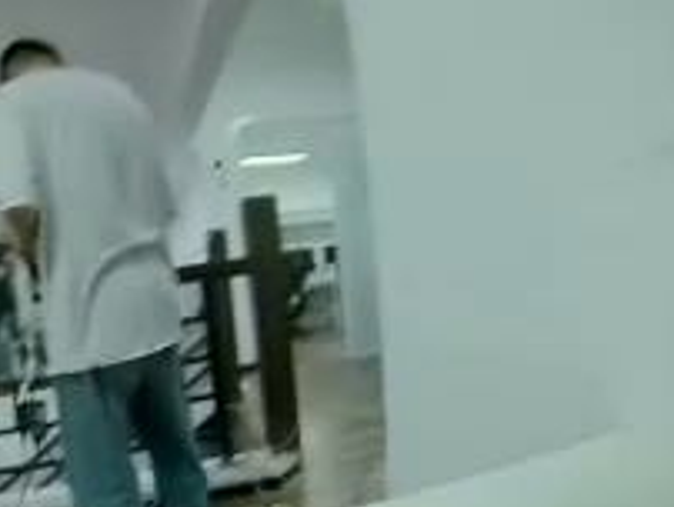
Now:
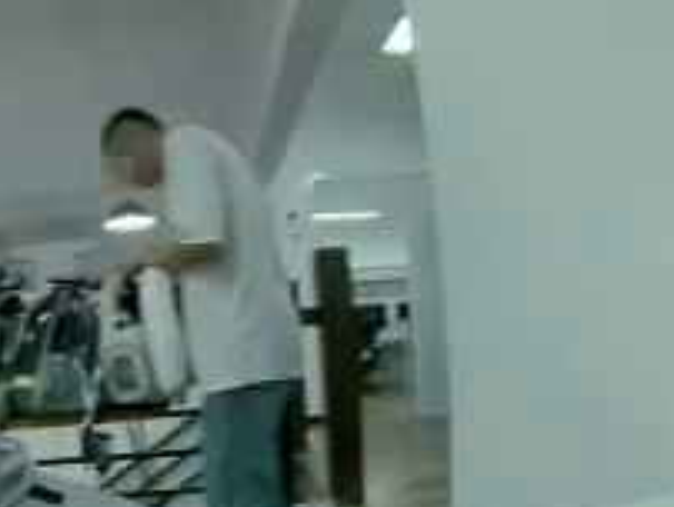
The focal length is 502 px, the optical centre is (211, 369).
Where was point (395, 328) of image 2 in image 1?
[323, 272]
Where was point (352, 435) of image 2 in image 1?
[285, 382]
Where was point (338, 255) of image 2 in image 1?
[266, 203]
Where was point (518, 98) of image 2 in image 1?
[450, 50]
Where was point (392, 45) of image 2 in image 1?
out of view
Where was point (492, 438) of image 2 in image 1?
[426, 386]
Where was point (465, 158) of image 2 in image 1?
[395, 109]
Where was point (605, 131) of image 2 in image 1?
[539, 87]
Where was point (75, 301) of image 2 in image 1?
out of view
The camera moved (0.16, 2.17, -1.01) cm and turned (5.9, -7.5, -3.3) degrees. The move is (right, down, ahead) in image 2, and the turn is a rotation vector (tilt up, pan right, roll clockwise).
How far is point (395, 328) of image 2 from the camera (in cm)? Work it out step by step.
Same point in image 1: (323, 272)
Lens distortion: small
Corrected for the turn = (323, 272) rotated by (-5.9, 7.5, 3.3) degrees = (396, 331)
Shift in y = 331 - 328 = 3 px, too small to triangulate
Depth by eye ≈ 489.1 cm
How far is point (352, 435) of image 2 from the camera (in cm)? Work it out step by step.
Same point in image 1: (285, 382)
Lens distortion: small
Corrected for the turn = (285, 382) rotated by (-5.9, 7.5, 3.3) degrees = (352, 442)
Shift in y = 442 - 435 = 7 px, too small to triangulate
Depth by eye ≈ 230.7 cm
